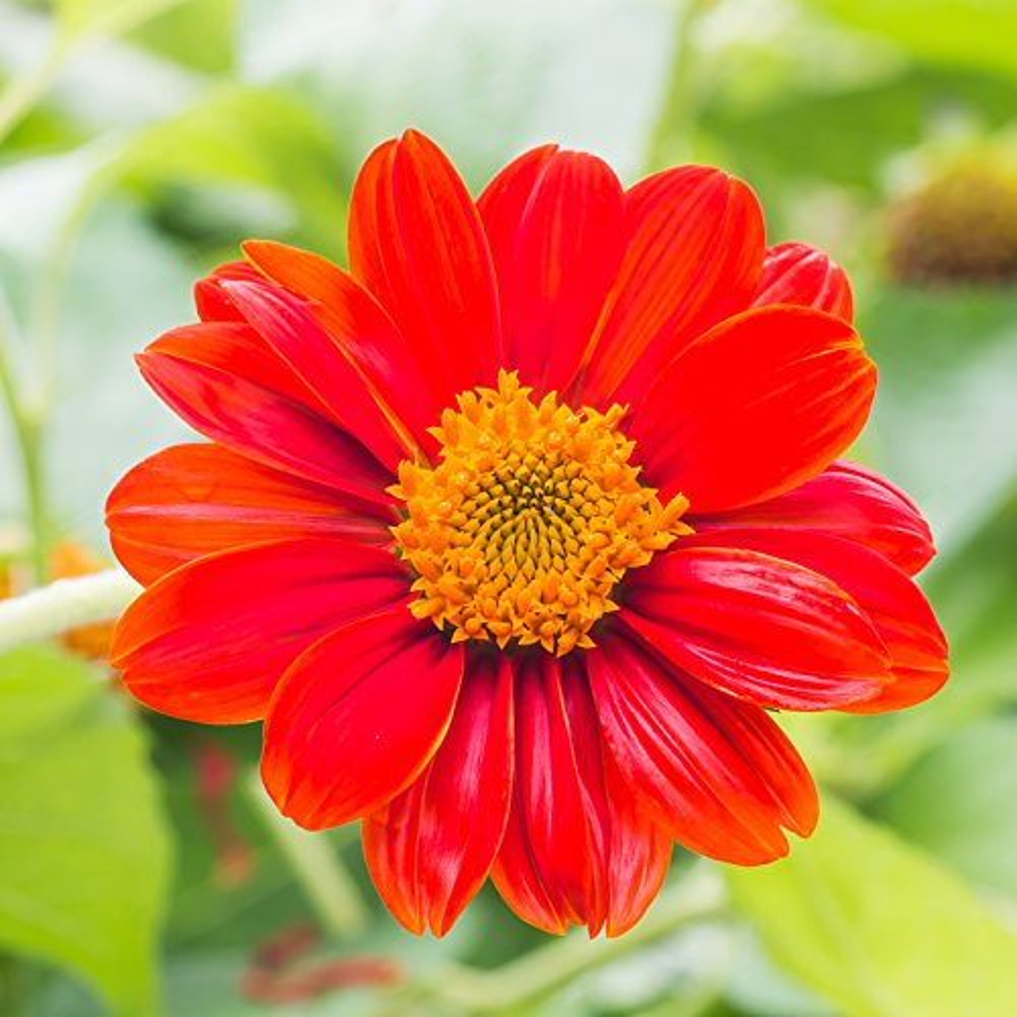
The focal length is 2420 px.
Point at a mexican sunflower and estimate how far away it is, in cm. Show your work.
Position in the image: (523, 529)
Opposite edges: (163, 450), (938, 633)
Apparent span = sqrt((938 - 163)**2 + (633 - 450)**2) = 796 px
Physical span ~ 7.1 cm
Distance from the camera = focal length * physical span / apparent span = 2420 * 7.1 / 796 = 21.6 cm
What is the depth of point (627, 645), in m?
0.22
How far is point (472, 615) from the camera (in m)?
0.22
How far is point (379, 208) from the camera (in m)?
0.22
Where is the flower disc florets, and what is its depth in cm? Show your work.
Position in the image: (527, 519)
Opposite edges: (411, 607), (631, 442)
Apparent span = sqrt((631 - 411)**2 + (607 - 442)**2) = 275 px
Physical span ~ 2.5 cm
Distance from the camera = focal length * physical span / apparent span = 2420 * 2.5 / 275 = 22.0 cm
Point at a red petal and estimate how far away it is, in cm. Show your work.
Position in the image: (245, 623)
Opposite edges: (125, 678), (393, 556)
Apparent span = sqrt((393 - 125)**2 + (678 - 556)**2) = 294 px
Physical span ~ 2.5 cm
Distance from the camera = focal length * physical span / apparent span = 2420 * 2.5 / 294 = 20.6 cm
